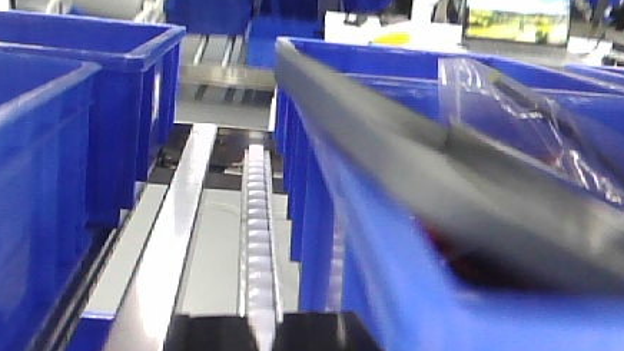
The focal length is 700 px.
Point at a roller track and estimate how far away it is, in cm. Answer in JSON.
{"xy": [258, 237], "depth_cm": 70.2}
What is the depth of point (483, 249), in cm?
24.5
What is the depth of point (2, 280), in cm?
41.1
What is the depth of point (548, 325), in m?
0.17
